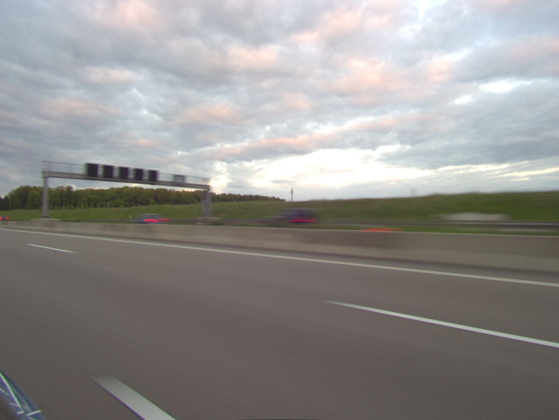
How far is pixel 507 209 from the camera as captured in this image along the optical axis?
28096mm

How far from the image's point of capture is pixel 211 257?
1173 cm

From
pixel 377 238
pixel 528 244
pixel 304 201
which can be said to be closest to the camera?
pixel 528 244

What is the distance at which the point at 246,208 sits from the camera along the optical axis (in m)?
50.0

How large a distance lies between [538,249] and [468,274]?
70.7 inches

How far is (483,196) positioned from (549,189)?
4717 millimetres

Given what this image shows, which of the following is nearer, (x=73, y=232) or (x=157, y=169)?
(x=73, y=232)

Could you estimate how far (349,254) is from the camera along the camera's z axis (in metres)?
10.8

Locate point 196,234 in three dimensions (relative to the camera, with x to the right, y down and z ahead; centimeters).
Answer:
(-393, 114, 1650)

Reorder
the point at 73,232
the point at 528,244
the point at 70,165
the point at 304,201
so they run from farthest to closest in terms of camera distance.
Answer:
the point at 304,201, the point at 70,165, the point at 73,232, the point at 528,244

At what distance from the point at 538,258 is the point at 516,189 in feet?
85.8

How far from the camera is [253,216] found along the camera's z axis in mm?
46464

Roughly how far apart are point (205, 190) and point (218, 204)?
7.49 m

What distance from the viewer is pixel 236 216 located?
4858 centimetres

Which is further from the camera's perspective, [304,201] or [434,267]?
[304,201]

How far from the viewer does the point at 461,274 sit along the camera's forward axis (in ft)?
25.1

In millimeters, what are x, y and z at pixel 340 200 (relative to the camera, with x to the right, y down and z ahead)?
(7346, -1160, 41726)

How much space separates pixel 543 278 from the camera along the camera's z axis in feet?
23.1

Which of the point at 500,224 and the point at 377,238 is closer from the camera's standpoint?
the point at 377,238

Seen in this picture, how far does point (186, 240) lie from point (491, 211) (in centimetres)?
2479

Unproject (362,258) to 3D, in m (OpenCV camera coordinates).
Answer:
(2.51, 1.40, 10.51)

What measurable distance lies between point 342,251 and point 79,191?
36965 mm

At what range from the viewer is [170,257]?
11.7m
